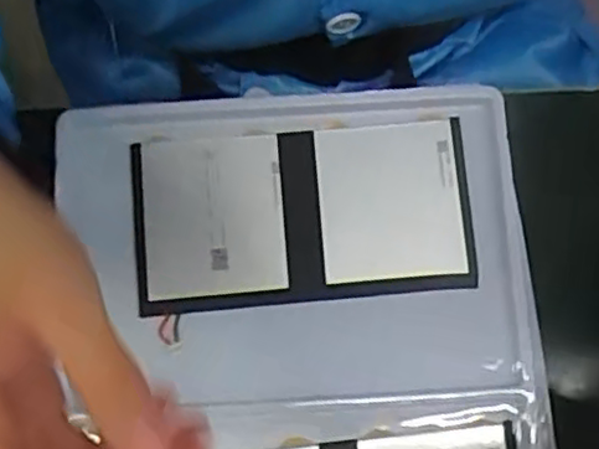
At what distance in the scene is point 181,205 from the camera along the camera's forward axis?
42.2 cm

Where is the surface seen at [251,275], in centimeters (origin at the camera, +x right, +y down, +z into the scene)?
(-2.5, 2.7, 41.4)

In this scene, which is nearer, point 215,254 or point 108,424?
point 108,424

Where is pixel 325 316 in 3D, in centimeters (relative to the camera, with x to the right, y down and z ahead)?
(1.3, 4.7, 41.1)

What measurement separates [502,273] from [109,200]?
0.207 metres

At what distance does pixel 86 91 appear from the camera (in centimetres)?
54.8

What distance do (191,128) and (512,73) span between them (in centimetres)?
21.8

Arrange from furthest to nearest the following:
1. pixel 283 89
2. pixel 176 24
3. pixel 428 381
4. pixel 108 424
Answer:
1. pixel 283 89
2. pixel 176 24
3. pixel 428 381
4. pixel 108 424

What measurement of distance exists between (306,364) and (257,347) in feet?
0.087

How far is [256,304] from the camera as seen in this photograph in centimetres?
40.9

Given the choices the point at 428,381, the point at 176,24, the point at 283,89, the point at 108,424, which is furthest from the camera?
the point at 283,89

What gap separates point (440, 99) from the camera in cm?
43.1

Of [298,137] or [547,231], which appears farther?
[547,231]

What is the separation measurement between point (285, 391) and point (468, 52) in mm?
258

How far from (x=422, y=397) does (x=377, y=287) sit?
0.060m

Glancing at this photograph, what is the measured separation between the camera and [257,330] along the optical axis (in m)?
0.405

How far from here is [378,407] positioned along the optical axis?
402 mm

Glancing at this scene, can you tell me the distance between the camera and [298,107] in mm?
436

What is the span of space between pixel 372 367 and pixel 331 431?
38mm

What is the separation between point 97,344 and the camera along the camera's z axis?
0.244m

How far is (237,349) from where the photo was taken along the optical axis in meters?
0.402

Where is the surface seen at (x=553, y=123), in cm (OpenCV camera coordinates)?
(15.0, -6.0, 47.5)

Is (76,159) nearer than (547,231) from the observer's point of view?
Yes
